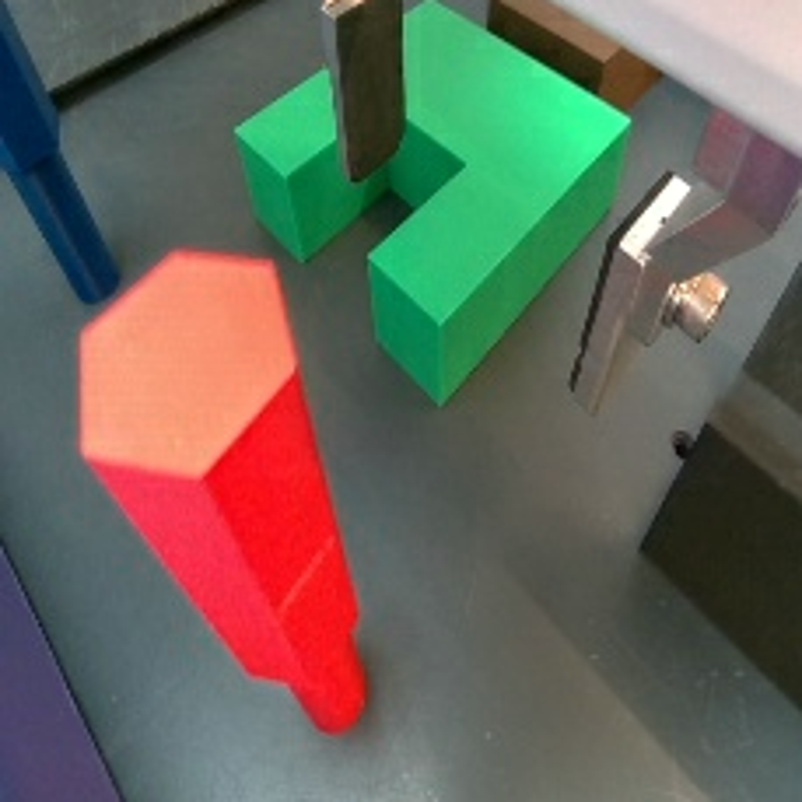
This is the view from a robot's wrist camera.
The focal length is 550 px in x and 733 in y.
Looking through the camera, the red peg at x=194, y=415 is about 5.1 cm away.
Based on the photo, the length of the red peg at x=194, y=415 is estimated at 5.4 cm.
